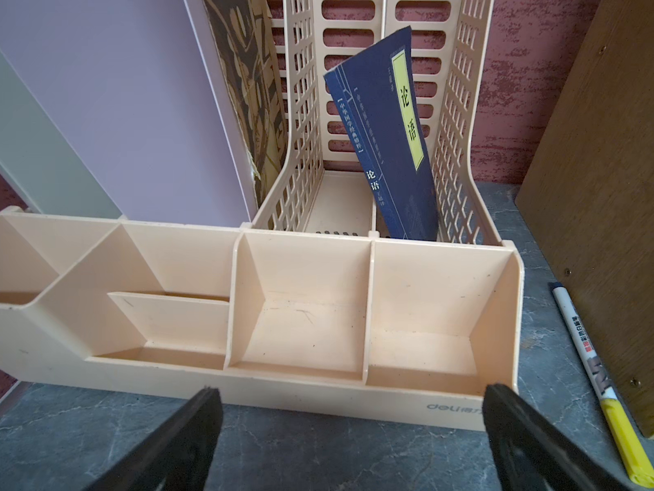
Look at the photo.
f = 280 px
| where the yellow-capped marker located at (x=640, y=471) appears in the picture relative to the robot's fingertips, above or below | Below |
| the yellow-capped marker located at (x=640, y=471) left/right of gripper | Right |
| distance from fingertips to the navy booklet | 0.178 m |
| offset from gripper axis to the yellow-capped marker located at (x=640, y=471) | Right by 0.163 m, down by 0.090 m |
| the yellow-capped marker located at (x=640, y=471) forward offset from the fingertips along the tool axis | 0.022 m |
